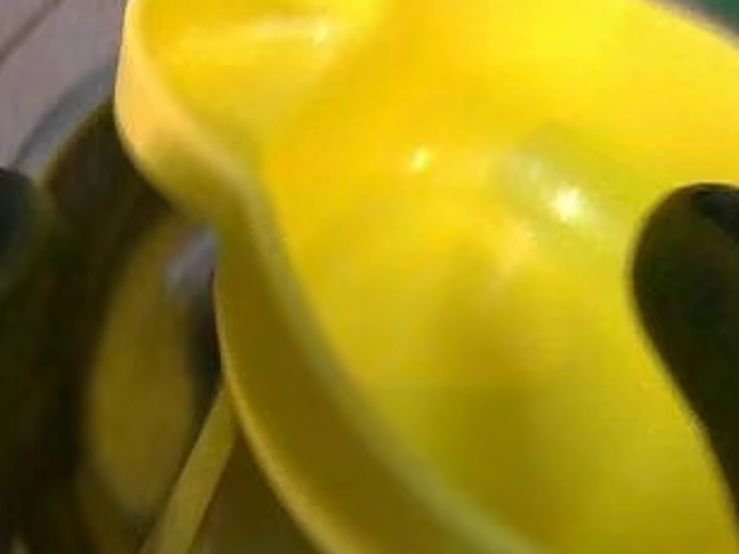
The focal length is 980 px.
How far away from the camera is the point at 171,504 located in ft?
0.412

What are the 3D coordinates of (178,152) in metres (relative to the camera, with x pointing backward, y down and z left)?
(-0.111, -0.015, 0.023)

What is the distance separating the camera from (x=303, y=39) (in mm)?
147

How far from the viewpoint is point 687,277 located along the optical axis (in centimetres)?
10.0

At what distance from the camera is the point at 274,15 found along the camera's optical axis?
0.144 metres

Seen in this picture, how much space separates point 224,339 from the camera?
0.111 meters

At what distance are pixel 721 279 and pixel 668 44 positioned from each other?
79 mm

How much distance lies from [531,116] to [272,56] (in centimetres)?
5.1

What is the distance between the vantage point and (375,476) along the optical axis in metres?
0.100

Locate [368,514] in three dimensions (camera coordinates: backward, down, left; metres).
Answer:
(-0.102, 0.024, 0.000)

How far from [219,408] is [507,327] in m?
0.056

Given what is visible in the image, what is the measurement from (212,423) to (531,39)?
84mm

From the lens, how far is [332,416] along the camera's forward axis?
0.100m

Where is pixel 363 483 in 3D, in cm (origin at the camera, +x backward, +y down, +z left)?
(-10.1, 2.1, 0.1)

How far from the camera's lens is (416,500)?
0.098 m

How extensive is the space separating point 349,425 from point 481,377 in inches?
2.64

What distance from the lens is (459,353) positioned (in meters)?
0.164

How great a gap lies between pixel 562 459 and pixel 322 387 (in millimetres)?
67
